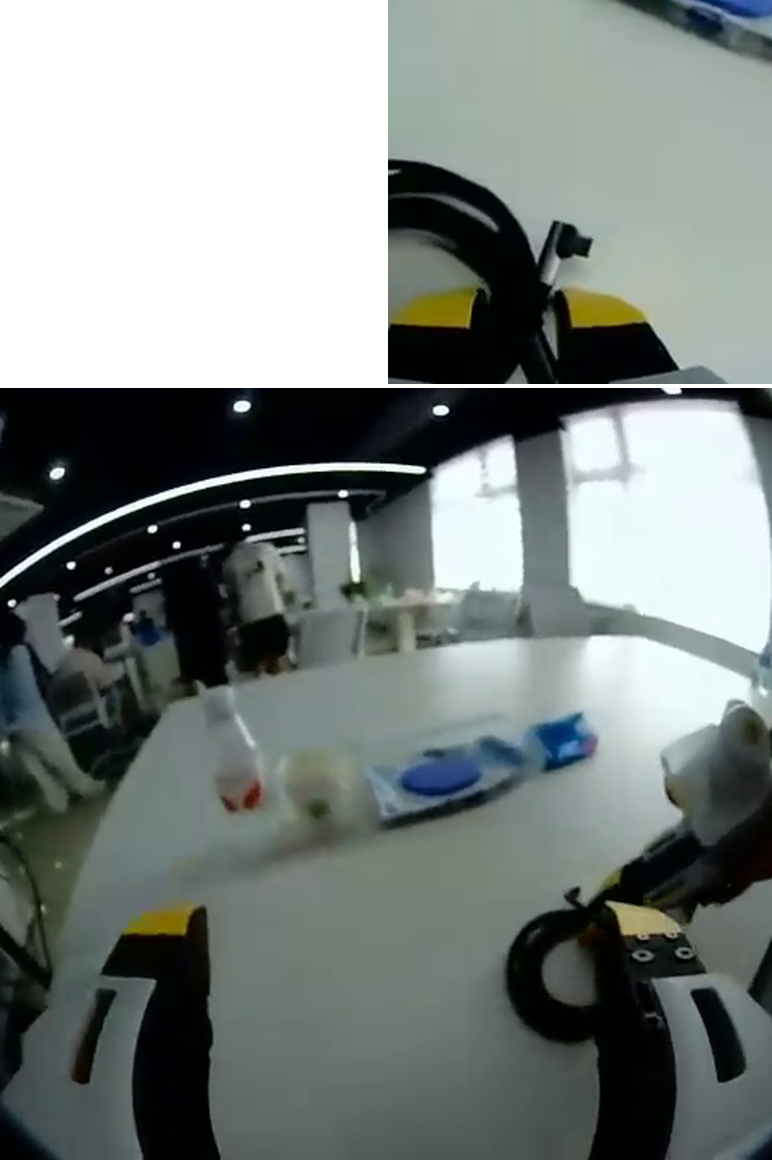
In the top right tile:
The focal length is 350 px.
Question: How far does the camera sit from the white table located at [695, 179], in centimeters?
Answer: Maybe 15.3 cm.

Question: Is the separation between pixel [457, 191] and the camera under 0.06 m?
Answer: no

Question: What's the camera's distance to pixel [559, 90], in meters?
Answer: I'd estimate 0.173 m.

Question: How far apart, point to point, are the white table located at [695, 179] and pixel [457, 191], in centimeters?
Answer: My estimate is 10.2 cm.

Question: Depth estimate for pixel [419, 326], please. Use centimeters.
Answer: It's roughly 8.0 cm from the lens.

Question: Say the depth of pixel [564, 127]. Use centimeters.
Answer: Looks like 16.3 cm.

